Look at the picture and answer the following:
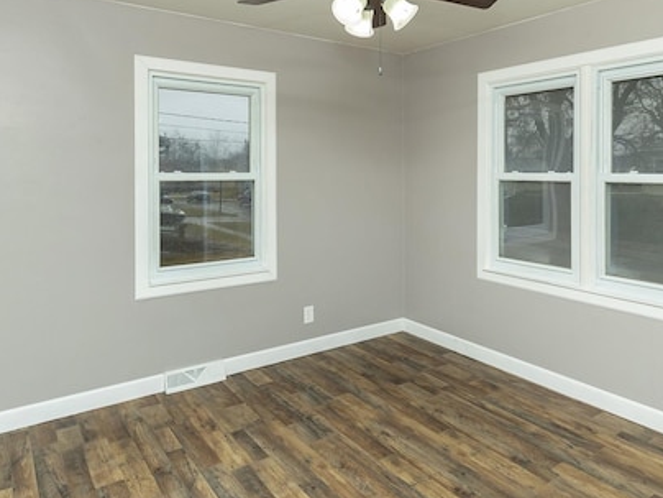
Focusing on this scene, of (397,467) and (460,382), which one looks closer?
(397,467)

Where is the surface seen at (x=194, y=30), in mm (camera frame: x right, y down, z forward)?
(-931, -1487, 3506)

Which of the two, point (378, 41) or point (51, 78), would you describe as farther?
point (378, 41)

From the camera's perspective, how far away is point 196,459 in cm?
276

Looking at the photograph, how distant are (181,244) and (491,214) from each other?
2330 mm

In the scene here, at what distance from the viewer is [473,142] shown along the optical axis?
4.01 meters

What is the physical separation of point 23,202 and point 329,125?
224 centimetres

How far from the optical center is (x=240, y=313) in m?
3.89

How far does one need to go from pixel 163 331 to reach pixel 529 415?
243cm

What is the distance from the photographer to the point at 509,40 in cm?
367

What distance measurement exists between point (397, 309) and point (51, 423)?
284 cm

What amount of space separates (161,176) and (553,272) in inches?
110

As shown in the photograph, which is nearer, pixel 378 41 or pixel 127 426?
pixel 127 426

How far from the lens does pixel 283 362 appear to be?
408 centimetres

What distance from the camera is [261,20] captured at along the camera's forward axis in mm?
3563

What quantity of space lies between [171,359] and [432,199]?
2.43m

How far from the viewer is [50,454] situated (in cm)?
281

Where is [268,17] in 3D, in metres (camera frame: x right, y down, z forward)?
(-0.43, -1.57, 3.49)

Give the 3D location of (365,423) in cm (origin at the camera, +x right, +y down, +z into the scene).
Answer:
(20, 104, 314)

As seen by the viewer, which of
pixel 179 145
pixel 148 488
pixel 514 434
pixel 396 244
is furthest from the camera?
pixel 396 244

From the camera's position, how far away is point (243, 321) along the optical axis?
3909 millimetres

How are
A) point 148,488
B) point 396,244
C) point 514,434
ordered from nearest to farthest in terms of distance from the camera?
1. point 148,488
2. point 514,434
3. point 396,244

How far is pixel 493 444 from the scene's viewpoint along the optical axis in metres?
2.88
